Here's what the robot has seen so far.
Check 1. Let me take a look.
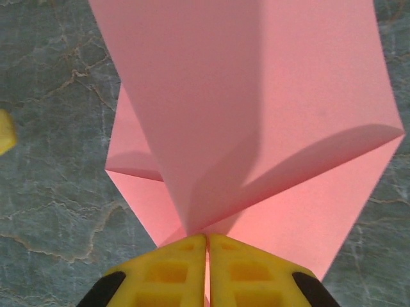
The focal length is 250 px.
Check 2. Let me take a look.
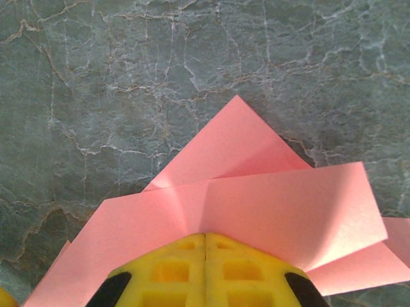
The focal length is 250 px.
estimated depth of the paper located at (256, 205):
3.0 in.
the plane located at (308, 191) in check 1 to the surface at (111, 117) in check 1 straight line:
4.8 in.
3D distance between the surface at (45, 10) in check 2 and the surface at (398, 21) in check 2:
5.8 in.
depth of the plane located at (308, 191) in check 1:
3.8 in.
